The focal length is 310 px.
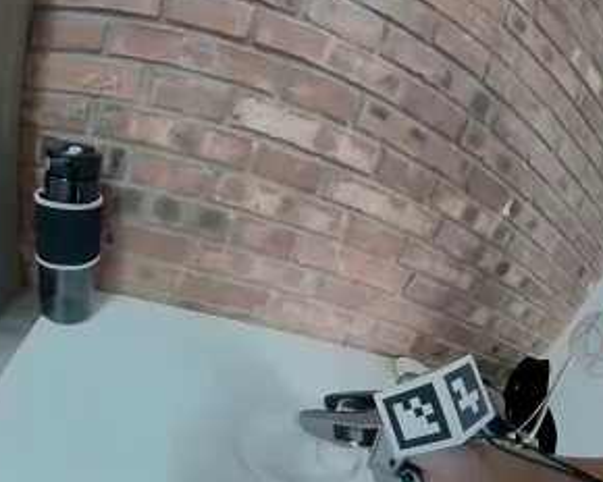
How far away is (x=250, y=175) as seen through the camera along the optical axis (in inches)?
19.68

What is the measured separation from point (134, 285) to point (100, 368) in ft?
0.650

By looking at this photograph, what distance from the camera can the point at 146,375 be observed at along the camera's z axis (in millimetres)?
353

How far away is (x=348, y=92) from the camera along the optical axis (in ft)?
1.635

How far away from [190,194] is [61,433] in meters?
0.385

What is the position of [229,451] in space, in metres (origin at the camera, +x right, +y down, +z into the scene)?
(-0.071, 0.242, 0.303)

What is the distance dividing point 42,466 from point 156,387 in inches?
7.04

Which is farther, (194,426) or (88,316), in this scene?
(88,316)

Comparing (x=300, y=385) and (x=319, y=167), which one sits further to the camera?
(x=319, y=167)

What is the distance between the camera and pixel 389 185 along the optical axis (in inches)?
22.47

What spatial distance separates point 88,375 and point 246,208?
34.7 cm

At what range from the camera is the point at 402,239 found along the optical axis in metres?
0.617

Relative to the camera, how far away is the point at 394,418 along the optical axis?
10.30 inches

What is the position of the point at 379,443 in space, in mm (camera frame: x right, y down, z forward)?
(87, 185, 269)

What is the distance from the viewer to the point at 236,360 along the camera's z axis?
0.468m

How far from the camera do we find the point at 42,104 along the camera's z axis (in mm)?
368

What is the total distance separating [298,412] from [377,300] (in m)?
0.317

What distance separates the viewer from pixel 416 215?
0.605m

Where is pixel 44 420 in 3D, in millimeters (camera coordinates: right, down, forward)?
(-267, 179, 218)

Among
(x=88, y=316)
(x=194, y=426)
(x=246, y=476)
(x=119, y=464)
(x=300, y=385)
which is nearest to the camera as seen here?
(x=119, y=464)

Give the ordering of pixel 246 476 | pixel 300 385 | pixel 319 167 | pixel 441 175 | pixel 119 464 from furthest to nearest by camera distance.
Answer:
pixel 441 175 > pixel 319 167 > pixel 300 385 > pixel 246 476 > pixel 119 464

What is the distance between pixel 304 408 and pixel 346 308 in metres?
0.247

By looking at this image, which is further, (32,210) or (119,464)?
(32,210)
